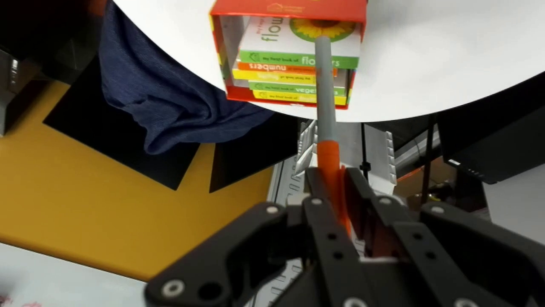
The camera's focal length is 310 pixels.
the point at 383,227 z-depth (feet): 0.4
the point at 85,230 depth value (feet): 4.1
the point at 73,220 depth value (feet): 4.1
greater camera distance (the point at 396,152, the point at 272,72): point at 396,152
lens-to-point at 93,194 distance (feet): 4.3
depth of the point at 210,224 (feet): 4.6
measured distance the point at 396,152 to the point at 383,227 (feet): 5.2
